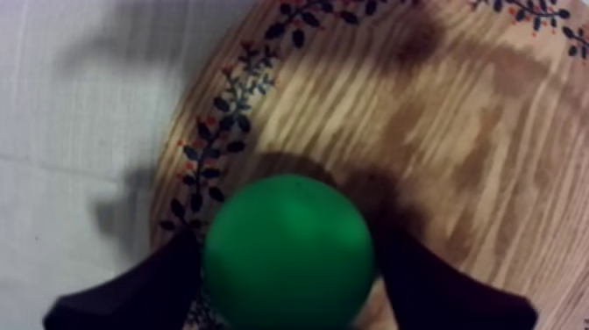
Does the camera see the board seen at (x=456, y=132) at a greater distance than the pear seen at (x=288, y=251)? Yes
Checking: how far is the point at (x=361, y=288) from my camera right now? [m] 0.106 m
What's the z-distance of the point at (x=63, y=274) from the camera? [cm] 16.2 cm
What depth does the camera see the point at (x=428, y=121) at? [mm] 141 mm
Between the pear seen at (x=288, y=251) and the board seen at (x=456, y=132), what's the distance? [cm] 9.4 cm
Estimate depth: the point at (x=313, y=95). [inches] 5.4 in
